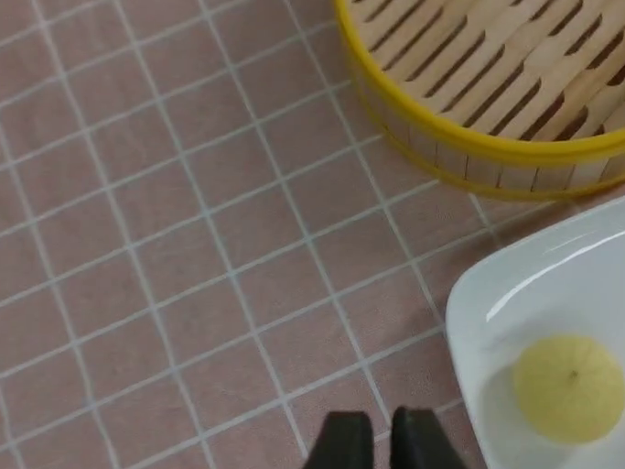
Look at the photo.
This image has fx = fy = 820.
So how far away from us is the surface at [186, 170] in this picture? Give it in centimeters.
About 49.2 centimeters
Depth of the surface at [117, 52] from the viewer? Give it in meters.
About 0.519 meters
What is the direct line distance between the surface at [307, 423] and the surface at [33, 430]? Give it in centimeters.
About 15.3 centimeters
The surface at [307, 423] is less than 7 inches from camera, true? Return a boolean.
False
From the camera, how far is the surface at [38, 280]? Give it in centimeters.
About 48.6 centimeters
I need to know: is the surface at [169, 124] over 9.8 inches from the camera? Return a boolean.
True
